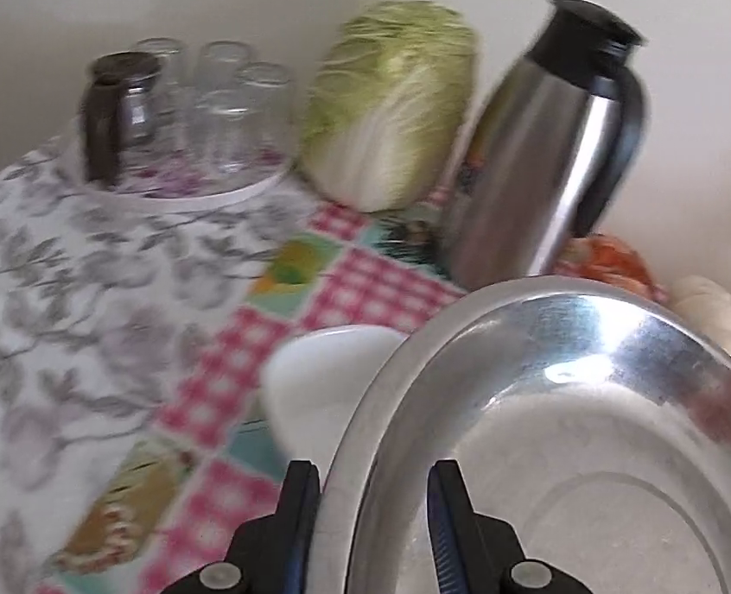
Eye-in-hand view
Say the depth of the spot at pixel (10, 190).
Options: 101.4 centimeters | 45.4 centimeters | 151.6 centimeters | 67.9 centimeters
45.4 centimeters
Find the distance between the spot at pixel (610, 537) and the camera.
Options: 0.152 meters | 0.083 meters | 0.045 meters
0.152 meters
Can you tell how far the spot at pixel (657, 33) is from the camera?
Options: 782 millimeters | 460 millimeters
460 millimeters
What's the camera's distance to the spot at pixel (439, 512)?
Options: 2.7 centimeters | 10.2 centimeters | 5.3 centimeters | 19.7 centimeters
10.2 centimeters
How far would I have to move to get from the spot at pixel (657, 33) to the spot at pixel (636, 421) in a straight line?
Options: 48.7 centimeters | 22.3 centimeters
48.7 centimeters
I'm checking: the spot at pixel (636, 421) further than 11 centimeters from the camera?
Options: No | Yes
Yes
